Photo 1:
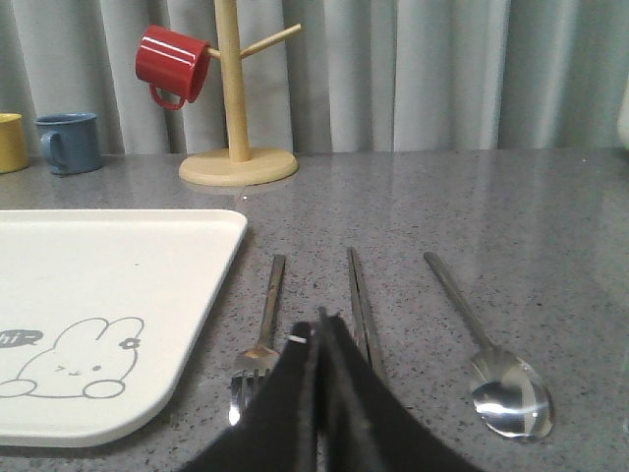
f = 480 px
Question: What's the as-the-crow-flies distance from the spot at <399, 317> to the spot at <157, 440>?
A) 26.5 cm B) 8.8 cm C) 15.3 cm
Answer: C)

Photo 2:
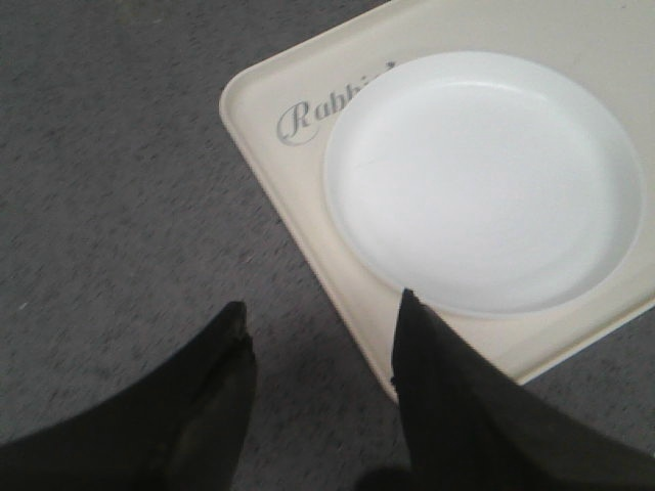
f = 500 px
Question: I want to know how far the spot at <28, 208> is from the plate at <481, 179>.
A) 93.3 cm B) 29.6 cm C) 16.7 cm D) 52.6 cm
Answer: B)

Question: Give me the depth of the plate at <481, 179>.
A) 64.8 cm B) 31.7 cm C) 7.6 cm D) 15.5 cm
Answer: B)

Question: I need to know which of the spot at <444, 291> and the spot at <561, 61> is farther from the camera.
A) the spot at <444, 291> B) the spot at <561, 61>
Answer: B)

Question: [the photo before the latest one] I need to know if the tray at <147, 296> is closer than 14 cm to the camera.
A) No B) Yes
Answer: A)

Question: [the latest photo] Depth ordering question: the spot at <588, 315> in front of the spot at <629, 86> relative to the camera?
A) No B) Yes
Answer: B)

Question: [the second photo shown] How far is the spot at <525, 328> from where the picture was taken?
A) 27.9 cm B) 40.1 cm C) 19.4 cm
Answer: A)

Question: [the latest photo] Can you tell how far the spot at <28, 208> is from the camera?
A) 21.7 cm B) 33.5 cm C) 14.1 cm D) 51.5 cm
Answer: B)

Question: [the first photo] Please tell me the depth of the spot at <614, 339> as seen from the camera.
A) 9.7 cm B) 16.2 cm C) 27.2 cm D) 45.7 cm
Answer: C)

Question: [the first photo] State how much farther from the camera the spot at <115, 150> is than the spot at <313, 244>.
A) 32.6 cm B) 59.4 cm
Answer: A)

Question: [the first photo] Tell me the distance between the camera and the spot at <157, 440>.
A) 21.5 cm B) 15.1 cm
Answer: A)

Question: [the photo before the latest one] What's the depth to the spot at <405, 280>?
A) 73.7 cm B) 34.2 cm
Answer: B)

